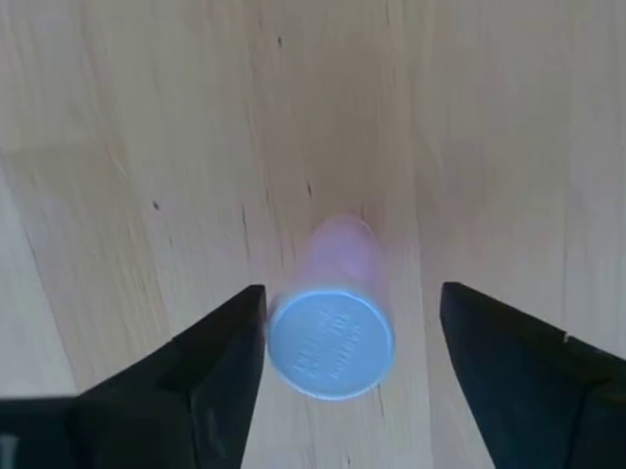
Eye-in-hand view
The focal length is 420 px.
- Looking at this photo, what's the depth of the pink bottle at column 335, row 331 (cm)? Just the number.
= 8.9
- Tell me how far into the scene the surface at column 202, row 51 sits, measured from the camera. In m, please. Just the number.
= 0.133
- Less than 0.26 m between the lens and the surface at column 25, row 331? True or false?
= True
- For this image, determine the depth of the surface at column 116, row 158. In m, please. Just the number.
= 0.148
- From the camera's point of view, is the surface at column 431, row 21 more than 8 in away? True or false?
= False
